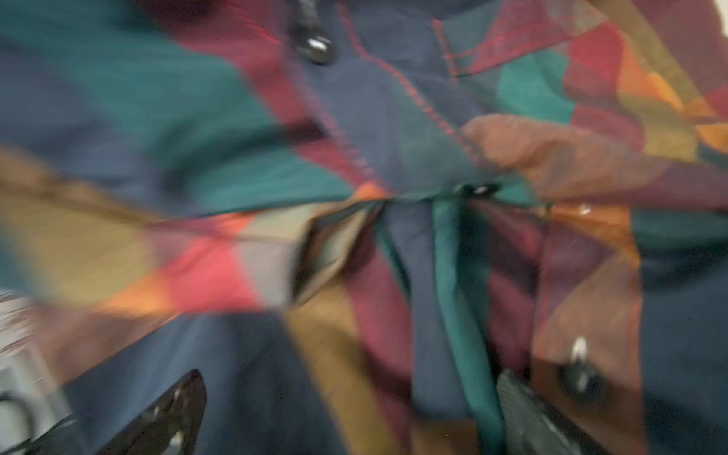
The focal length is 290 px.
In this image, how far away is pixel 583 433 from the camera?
0.236 feet

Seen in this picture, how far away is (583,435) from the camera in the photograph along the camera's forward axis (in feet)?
0.236

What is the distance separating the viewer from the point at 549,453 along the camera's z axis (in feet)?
0.245

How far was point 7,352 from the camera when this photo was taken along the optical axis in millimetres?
446

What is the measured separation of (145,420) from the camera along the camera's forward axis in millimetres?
70

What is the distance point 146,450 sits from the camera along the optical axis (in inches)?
2.69

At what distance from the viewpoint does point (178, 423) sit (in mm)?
80

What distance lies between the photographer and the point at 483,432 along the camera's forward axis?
0.101 m
